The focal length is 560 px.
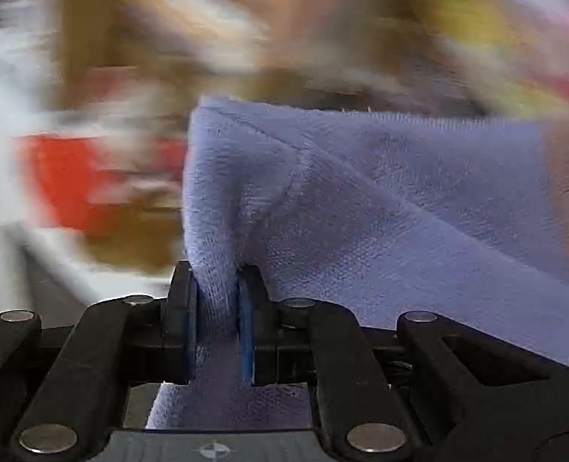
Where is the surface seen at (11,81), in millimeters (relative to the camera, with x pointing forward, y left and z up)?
(883, 483, 257)

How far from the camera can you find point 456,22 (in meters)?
0.420

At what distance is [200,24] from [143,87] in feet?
0.466

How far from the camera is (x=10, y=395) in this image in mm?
72

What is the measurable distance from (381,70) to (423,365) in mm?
449

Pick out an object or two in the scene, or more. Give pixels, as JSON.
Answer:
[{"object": "lavender cloth", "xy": [379, 198]}]

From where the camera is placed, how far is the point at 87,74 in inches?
26.15

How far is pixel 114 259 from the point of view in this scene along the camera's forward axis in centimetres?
70.1

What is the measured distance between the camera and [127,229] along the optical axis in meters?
0.685

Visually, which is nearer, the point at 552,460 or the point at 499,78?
the point at 552,460

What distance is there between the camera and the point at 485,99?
0.450 m

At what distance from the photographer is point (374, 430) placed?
0.063 metres

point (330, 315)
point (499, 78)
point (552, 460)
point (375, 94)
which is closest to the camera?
point (552, 460)

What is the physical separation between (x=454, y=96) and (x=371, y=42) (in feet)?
0.288

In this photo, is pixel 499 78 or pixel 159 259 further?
pixel 159 259

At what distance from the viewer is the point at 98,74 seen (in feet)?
2.175

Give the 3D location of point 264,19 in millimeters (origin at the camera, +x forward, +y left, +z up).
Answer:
(430, 14, 170)

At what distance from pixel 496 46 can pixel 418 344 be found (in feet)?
1.297
